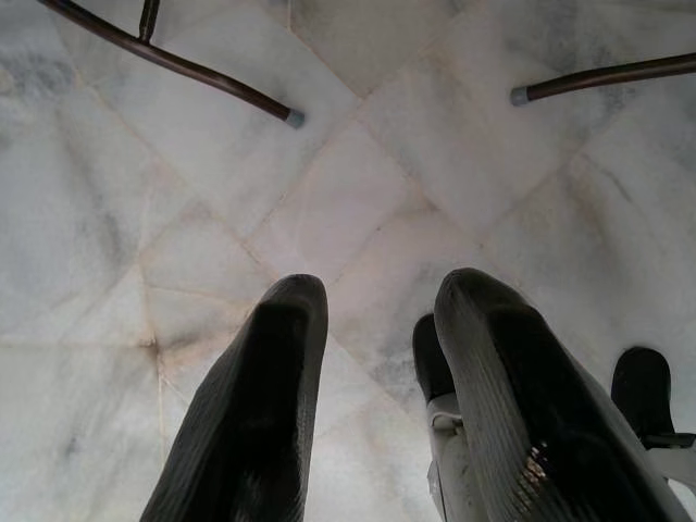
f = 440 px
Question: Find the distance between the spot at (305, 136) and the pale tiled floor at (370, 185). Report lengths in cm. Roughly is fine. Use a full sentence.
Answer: The 3D distance between the spot at (305, 136) and the pale tiled floor at (370, 185) comes to 13 cm.

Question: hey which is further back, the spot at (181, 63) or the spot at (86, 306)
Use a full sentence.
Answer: Between the spot at (86, 306) and the spot at (181, 63), the one that lies farther from the camera is the spot at (86, 306).

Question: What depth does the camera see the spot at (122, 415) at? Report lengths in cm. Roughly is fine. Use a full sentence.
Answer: The spot at (122, 415) has a depth from the camera of 70 cm.

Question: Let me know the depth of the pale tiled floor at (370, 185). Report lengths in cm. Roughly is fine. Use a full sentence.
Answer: In this image, the depth of the pale tiled floor at (370, 185) is roughly 68 cm.

